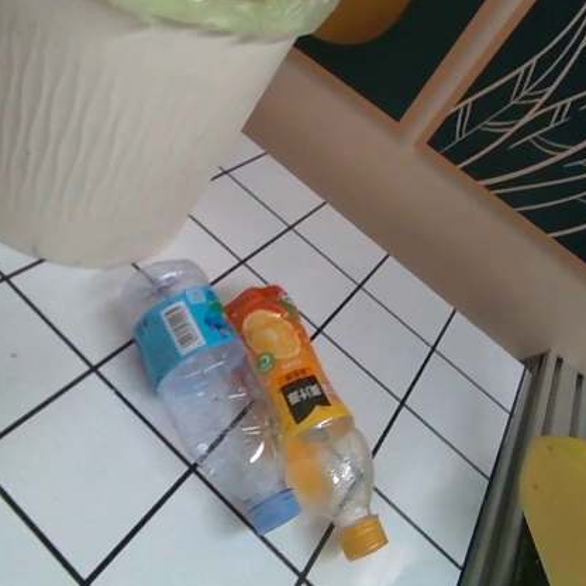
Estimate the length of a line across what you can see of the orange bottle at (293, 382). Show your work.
Real size ≈ 20.3 cm
Edges: (253, 288), (368, 556)
Apparent size = √((368 - 253)² + (556 - 288)²) = 292 px
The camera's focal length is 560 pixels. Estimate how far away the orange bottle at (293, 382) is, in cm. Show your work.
Distance = focal length · real size / apparent size = 560 · 20.3 / 292 = 38.9 cm
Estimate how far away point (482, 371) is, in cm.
59.8
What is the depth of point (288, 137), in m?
0.766
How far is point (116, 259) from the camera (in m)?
0.472
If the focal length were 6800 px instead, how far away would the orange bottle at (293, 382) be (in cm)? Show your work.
Distance = focal length · real size / apparent size = 6800 · 20.3 / 292 = 472.7 cm
